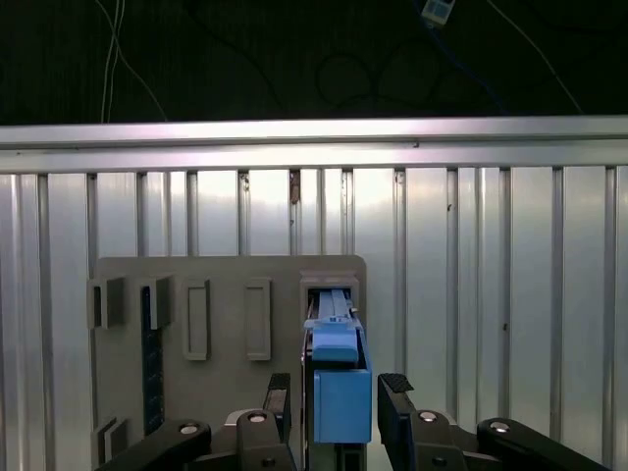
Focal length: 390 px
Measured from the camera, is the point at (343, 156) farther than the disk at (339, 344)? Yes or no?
yes
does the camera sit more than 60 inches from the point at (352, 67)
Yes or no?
no
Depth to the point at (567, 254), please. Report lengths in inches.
11.7 inches
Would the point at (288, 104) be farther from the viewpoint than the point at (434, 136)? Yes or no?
yes
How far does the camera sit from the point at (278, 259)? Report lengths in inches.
11.5 inches
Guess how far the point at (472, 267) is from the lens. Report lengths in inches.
11.8 inches
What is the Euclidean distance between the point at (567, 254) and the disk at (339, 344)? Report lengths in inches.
9.6 inches
